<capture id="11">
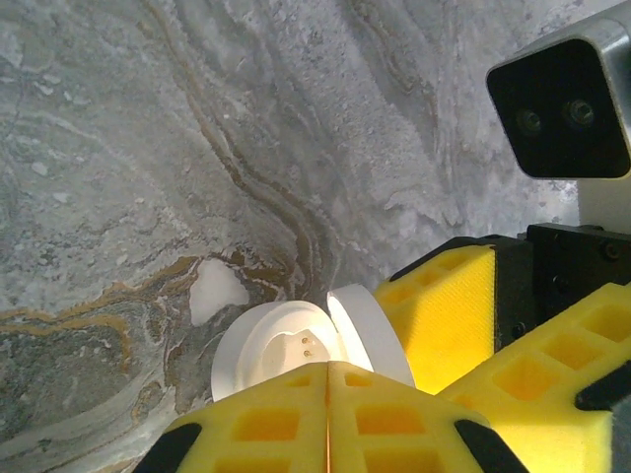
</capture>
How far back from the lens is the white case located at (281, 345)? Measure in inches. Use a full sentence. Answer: The white case located at (281, 345) is at a depth of 4.2 in.
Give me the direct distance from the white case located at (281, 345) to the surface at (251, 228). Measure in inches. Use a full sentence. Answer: distance from the white case located at (281, 345) to the surface at (251, 228) is roughly 1.6 in
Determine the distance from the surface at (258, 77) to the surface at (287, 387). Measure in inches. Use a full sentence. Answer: Between the surface at (258, 77) and the surface at (287, 387), the distance is 4.0 in.
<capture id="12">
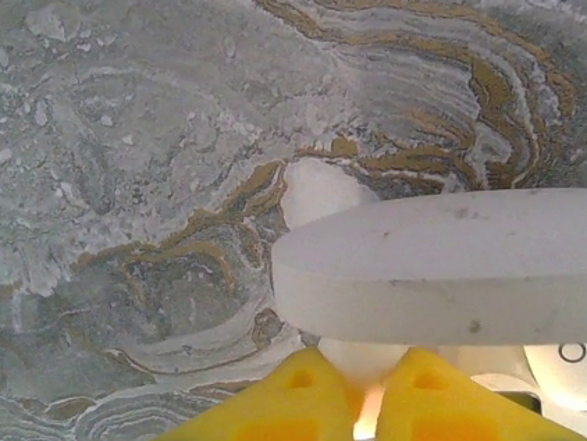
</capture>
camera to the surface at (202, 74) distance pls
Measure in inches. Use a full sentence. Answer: In this image, the depth of the surface at (202, 74) is roughly 4.7 in.
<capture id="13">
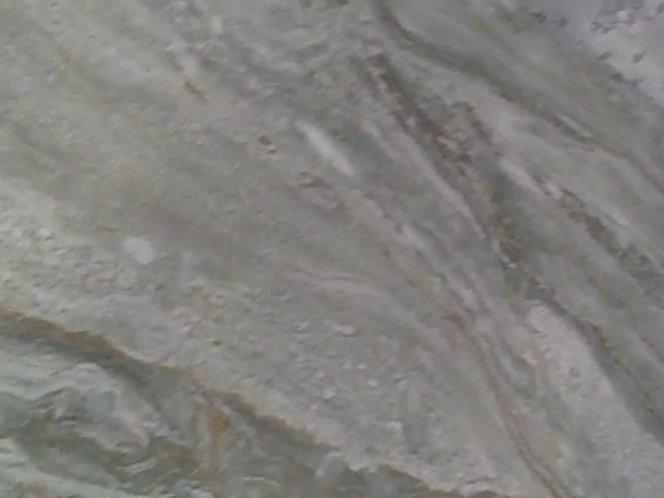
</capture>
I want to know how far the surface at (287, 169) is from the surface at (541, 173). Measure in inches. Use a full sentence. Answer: The Euclidean distance from the surface at (287, 169) to the surface at (541, 173) measures 8.3 in.
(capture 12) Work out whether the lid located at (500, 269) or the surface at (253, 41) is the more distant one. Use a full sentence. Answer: Between the lid located at (500, 269) and the surface at (253, 41), the greater distance from the camera belongs to the surface at (253, 41).
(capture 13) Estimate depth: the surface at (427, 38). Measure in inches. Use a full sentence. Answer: The distance between the lens and the surface at (427, 38) is 17.6 in.
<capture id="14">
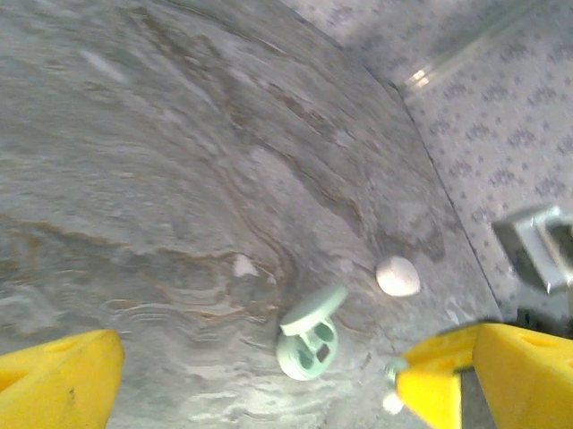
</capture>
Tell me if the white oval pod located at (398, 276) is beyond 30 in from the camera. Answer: No
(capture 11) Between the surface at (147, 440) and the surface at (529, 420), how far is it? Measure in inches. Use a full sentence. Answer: The surface at (529, 420) and the surface at (147, 440) sit about 3.5 in from each other.
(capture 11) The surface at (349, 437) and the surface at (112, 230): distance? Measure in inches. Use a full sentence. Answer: The surface at (112, 230) lies at a distance from the surface at (349, 437) of about 2.8 in.
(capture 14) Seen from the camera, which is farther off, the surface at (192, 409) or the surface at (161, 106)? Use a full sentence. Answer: Seen from the camera, of the surface at (192, 409) and the surface at (161, 106) the further one is the surface at (161, 106).
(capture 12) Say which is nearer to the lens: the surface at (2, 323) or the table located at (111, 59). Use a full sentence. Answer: Looking at the surface at (2, 323) and the table located at (111, 59), what sits nearer the lens is the table located at (111, 59).
